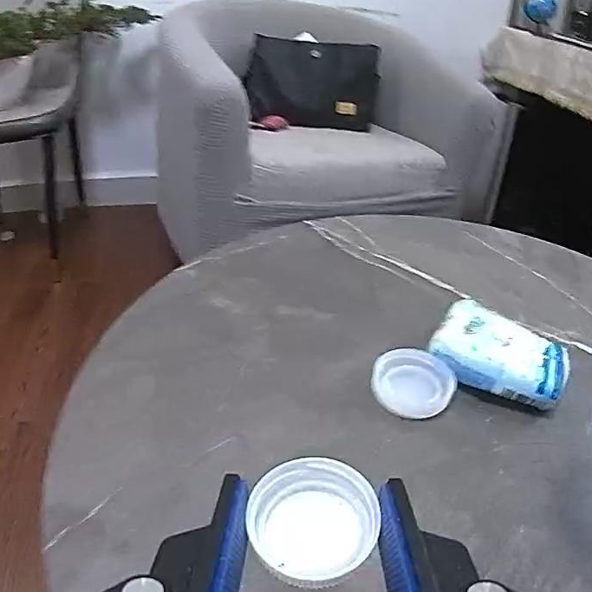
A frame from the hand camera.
Query: Poking the blue-and-white tissue pack so it drifts away from the small round white plastic lid at <314, 533>: right or left side, as the camera sees it?
Result: left
Query: If x increases rightward in the image, is the image x of the small round white plastic lid at <314, 533> minus the image x of the blue-and-white tissue pack positive or negative?
Result: negative
Query: Using a heat-style depth colormap where near is light and far is dark, would the blue-and-white tissue pack or the small round white plastic lid at <314, 533> be the lighter patch? Answer the blue-and-white tissue pack or the small round white plastic lid at <314, 533>.
Result: the small round white plastic lid
Query: Relative to the larger lid at <414, 382>, is steering to the left a move away from or toward it?
Result: away from
